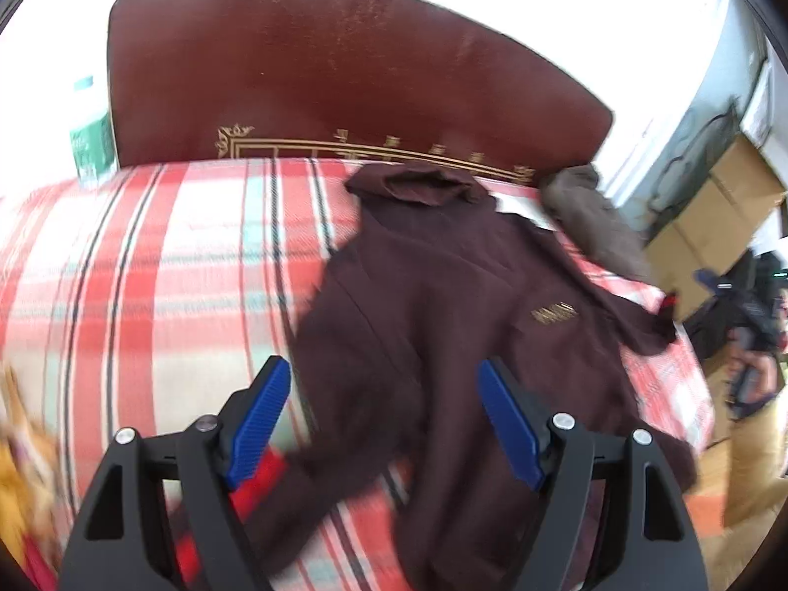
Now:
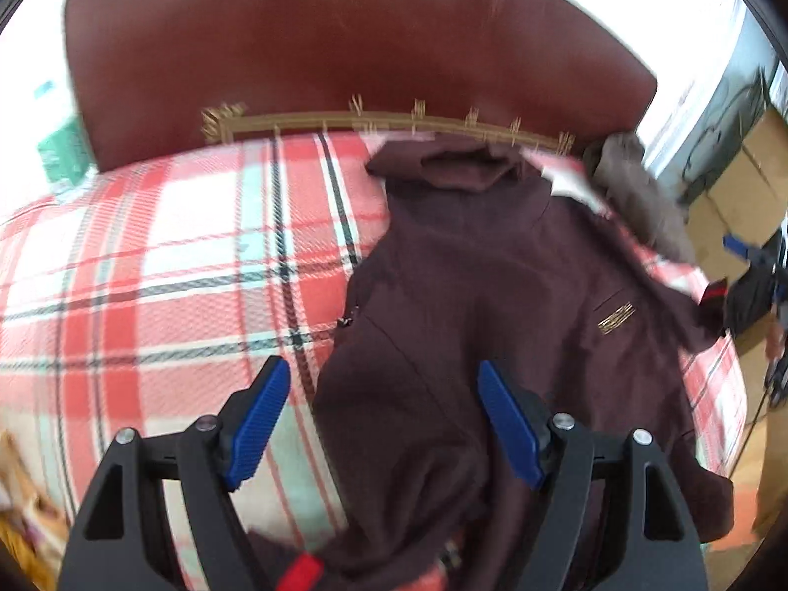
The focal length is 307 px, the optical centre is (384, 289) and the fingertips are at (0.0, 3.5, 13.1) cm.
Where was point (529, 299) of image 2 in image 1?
[471, 289]
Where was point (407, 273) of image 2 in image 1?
[371, 262]
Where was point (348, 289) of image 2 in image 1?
[325, 271]
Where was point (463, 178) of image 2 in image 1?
[420, 195]
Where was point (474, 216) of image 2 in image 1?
[428, 224]
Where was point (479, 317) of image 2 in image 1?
[427, 298]
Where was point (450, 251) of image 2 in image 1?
[407, 248]
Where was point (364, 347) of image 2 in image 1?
[334, 306]
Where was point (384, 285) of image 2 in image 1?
[354, 270]
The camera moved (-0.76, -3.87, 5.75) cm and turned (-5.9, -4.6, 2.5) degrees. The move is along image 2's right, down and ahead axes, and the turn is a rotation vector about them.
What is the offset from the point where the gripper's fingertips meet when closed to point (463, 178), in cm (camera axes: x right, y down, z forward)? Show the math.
Match in image 1: (420, 195)
Lens distortion: too large to triangulate
Depth ~ 22.6 cm
Right of the camera ~ 6.2 cm
Down from the camera ~ -8.7 cm
From the fingertips = (right, down, depth) - fingertips = (6.2, -8.7, 22.6) - (0.0, 3.5, 13.1) = (6.2, -12.2, 9.5) cm
If I closed now, would that point be between the fingertips? no
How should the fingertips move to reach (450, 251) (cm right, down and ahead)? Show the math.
Match in image 1: (407, 248)
Lens distortion: small
With the camera's turn undone = (407, 248) rotated by (5.9, 4.6, -2.5) degrees = (430, 213)
Parallax in y = 213 - 251 = -38 px
Pixels from centre = 213 - 289 = -76 px
Depth = (focal length * move down - pixels from centre * move ahead) / parallax = (307 * (-3.87) - (-76) * 5.75) / (-38) = (-1188.09 - (-437)) / (-38) = -751.09 / (-38) = 19.8 cm
Right of the camera = (x - centre x) * depth / focal length = (450 - 384) * 19.8 / 307 = 4.3 cm
Down from the camera = (y - centre y) * depth / focal length = (251 - 289) * 19.8 / 307 = -2.5 cm
From the fingertips = (right, down, depth) - fingertips = (4.3, -2.5, 19.8) - (0.0, 3.5, 13.1) = (4.3, -6.0, 6.7) cm
If I closed now, would that point be between the fingertips? no
